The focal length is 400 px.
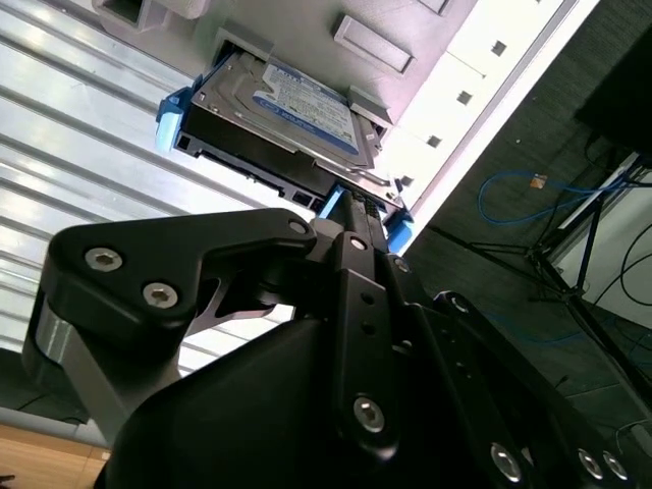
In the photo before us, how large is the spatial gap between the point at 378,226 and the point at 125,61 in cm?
24.7

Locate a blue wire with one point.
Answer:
(519,173)

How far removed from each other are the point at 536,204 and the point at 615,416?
4.470 feet

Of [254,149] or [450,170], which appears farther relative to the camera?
[450,170]

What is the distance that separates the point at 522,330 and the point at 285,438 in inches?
69.16

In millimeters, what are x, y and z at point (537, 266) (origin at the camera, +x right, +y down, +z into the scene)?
(663, 75, 1252)

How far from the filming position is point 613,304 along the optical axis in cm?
137.8

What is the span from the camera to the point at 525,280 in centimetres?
145.7

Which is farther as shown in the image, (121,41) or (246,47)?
(121,41)

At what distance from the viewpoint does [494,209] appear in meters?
1.304

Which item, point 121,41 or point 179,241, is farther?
point 121,41

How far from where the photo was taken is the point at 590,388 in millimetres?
1809

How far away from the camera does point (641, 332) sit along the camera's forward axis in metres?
1.554

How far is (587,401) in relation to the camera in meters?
1.861

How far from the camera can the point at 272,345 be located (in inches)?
3.14

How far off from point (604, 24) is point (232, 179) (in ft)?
3.712

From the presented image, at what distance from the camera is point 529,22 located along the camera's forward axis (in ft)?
0.920

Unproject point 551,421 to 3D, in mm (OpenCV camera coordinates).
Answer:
(49, 39, 86)
